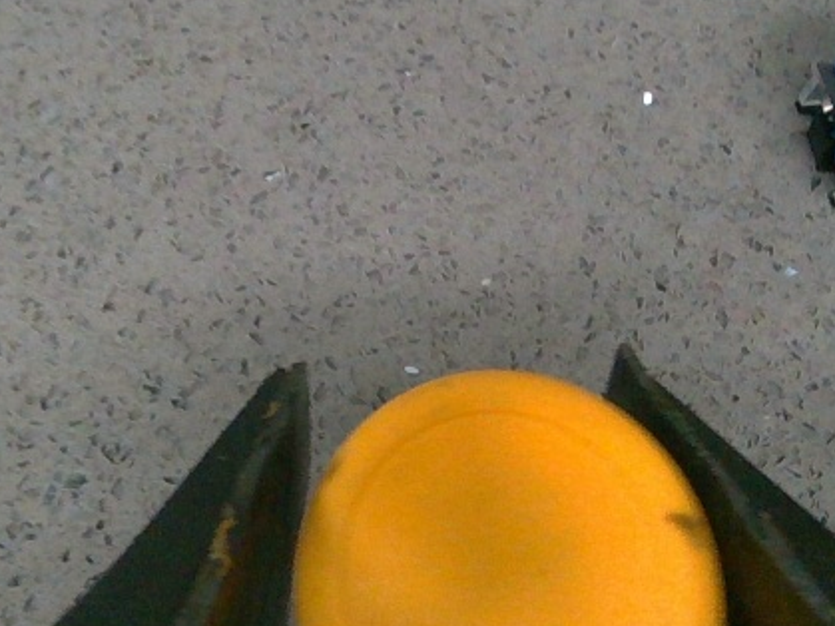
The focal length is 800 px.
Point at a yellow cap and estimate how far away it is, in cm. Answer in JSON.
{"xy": [503, 531], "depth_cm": 7.0}
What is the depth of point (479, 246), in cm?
17.1
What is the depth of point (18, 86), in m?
0.194
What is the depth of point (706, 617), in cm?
6.7
